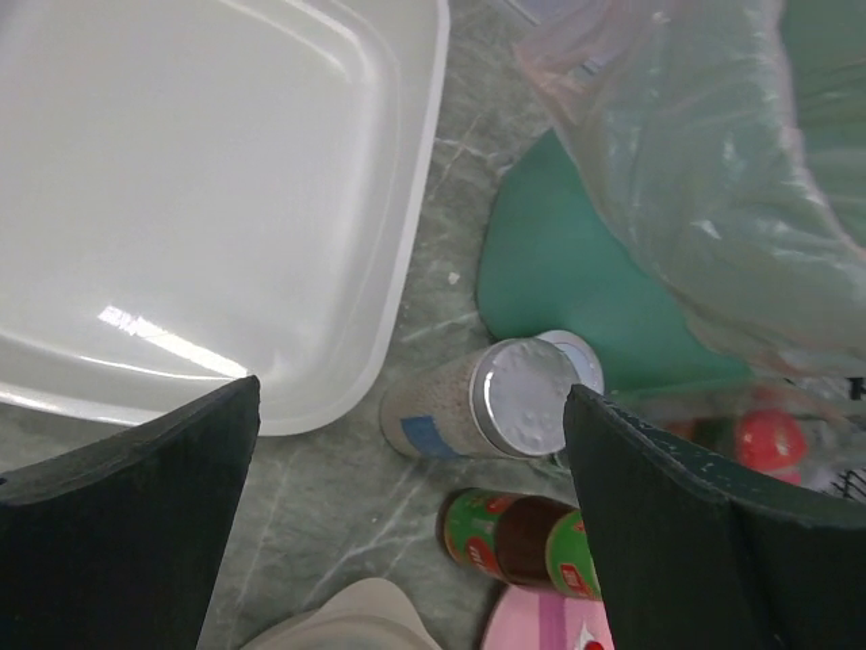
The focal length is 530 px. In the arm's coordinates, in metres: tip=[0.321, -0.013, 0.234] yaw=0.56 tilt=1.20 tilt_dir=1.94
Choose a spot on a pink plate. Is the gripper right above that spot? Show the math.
Pink plate: at (531, 619)
Spot straight below the gripper: (301, 428)
Gap right in the picture ≈ 0.190 m
Gap up in the picture ≈ -0.121 m
Picture right, in the arm's axes = (cos(yaw), sin(yaw)) = (cos(0.56), sin(0.56)) = (0.847, 0.531)
Picture up, in the arm's axes = (-sin(yaw), cos(yaw)) = (-0.531, 0.847)
Move = gap right · picture right + gap up · picture up = 0.190 · (0.847, 0.531) + (-0.121) · (-0.531, 0.847) = (0.225, -0.002) m
Target = tip + move = (0.321, -0.013) + (0.225, -0.002) = (0.546, -0.015) m
Length of the move = √(0.225² + (-0.002)²) = 0.225 m
Lined up (within 0.02 m)? 0.225 ≥ 0.02, so no
